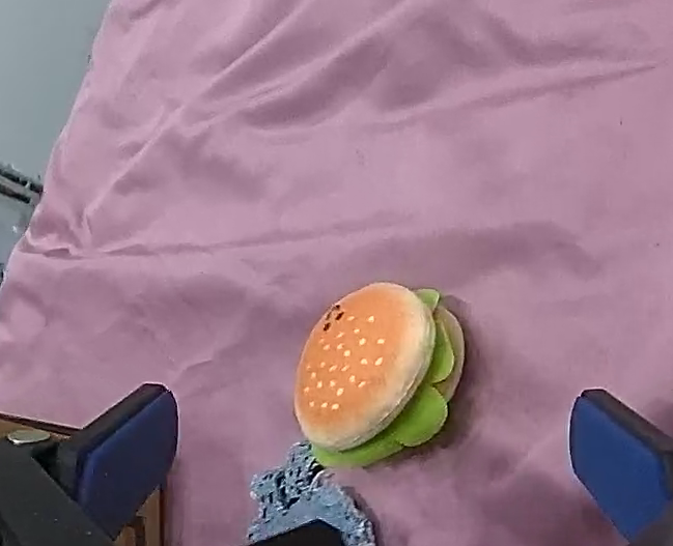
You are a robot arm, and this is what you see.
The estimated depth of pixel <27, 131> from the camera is 1.362 metres.
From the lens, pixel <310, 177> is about 0.307 metres away.
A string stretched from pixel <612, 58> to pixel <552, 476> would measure 0.124 metres.
